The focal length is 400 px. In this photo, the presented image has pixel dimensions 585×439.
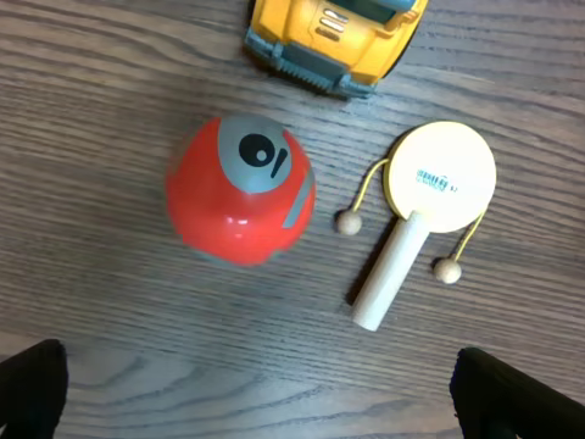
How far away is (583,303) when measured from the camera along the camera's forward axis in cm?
21.3

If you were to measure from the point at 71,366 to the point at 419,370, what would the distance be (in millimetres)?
181

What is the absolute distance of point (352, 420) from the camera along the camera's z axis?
0.701ft

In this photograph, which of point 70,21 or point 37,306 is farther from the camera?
point 37,306

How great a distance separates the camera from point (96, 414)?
0.653 feet

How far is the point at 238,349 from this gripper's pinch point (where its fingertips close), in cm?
11.2

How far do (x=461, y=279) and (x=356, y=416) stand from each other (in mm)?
91

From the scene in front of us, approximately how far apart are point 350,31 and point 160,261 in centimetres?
13.0

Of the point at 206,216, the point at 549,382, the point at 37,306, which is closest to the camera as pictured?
the point at 206,216

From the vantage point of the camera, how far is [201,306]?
194 millimetres

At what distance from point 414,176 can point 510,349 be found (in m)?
0.110

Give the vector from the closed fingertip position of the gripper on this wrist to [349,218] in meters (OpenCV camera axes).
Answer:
(0.034, -0.034, 0.089)

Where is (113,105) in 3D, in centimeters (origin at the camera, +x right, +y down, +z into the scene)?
(-8.1, -5.2, 17.3)

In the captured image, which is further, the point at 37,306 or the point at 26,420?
the point at 37,306

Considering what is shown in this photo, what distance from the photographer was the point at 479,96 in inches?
7.42

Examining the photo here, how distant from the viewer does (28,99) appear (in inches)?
6.63

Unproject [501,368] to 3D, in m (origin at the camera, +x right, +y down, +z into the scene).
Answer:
(0.042, 0.030, 0.082)

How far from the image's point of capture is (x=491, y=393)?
0.272ft

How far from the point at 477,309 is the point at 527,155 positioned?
79mm

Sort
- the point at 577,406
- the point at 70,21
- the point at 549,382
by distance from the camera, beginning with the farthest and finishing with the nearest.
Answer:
the point at 549,382 → the point at 70,21 → the point at 577,406

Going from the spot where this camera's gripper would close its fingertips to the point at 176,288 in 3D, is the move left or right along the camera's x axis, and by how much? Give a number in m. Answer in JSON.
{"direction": "left", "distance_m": 0.049}

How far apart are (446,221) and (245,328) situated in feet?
0.358

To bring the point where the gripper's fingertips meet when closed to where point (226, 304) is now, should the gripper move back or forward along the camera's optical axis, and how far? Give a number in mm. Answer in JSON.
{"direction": "forward", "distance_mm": 100}

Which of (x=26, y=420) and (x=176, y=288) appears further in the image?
(x=176, y=288)

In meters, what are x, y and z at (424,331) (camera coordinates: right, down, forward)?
(0.067, 0.057, 0.208)

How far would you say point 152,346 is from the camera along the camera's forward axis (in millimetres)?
195

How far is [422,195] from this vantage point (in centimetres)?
18.4
